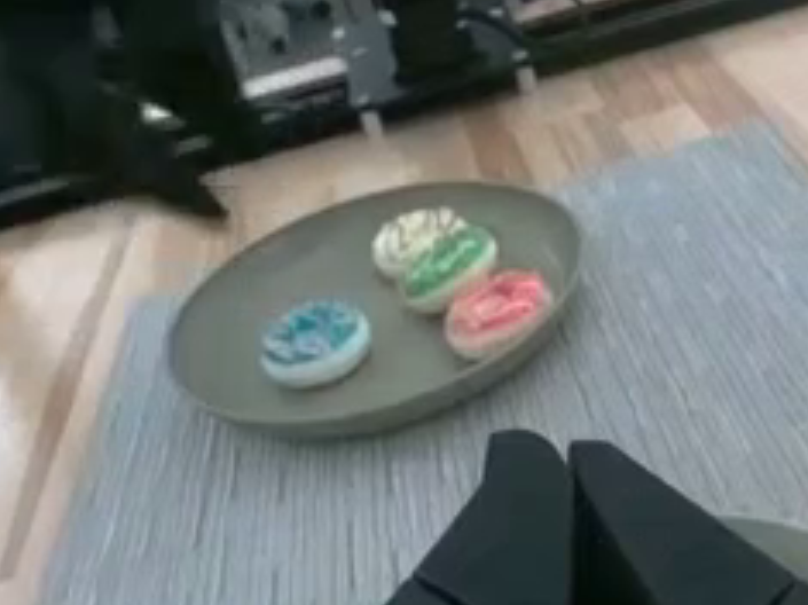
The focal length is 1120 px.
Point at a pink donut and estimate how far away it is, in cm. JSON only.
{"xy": [496, 314], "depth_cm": 46.6}
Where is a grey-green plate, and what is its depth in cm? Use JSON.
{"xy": [304, 262], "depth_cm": 56.8}
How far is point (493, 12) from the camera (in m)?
0.788
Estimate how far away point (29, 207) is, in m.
0.762
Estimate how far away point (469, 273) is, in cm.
49.7
